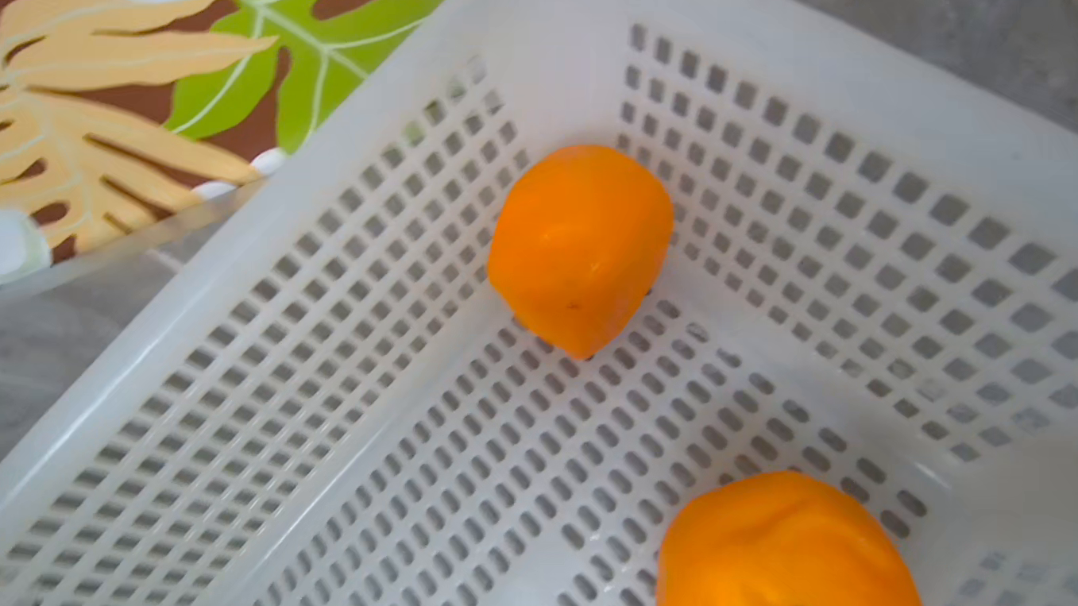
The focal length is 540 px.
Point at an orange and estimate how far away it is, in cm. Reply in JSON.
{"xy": [585, 222], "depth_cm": 18.0}
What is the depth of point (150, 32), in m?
0.26
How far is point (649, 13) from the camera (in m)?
0.17
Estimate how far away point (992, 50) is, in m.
0.24
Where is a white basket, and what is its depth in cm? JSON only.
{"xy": [951, 314], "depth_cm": 15.7}
